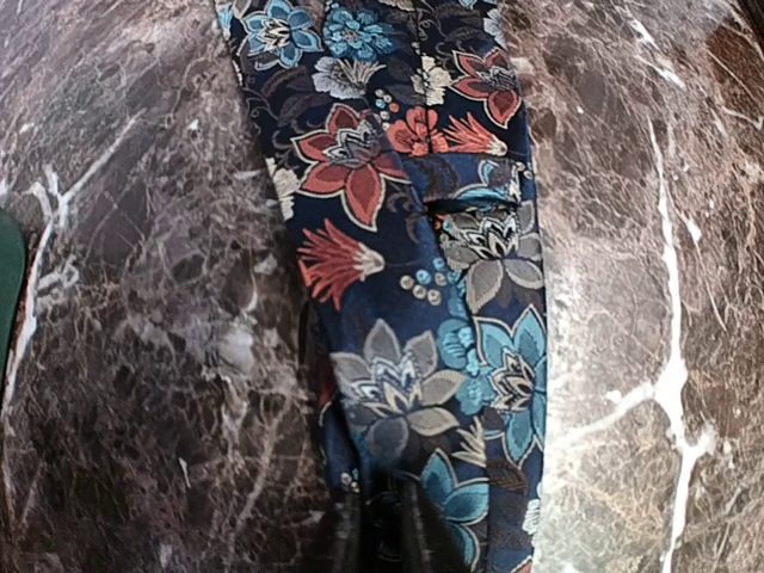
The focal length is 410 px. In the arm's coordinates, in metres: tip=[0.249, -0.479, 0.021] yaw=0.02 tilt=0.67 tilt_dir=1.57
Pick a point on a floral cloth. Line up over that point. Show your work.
Floral cloth: pixel (388, 116)
Going straight down, the gripper lands at: (381, 499)
Gap right in the image: about 0.005 m
Gap up in the image: about 0.110 m
Image right, in the arm's axes = (cos(yaw), sin(yaw)) = (cos(0.02), sin(0.02)) = (1.000, 0.020)
Image up, in the arm's axes = (-sin(yaw), cos(yaw)) = (-0.020, 1.000)
Move = gap right * image right + gap up * image up = 0.005 * (1.000, 0.020) + 0.110 * (-0.020, 1.000) = (0.003, 0.110) m
Goal = tip + move = (0.249, -0.479) + (0.003, 0.110) = (0.252, -0.369) m
Length of the move = sqrt(0.003^2 + 0.110^2) = 0.110 m
Lined up already (within 0.02 m)? 0.110 >= 0.02, so no
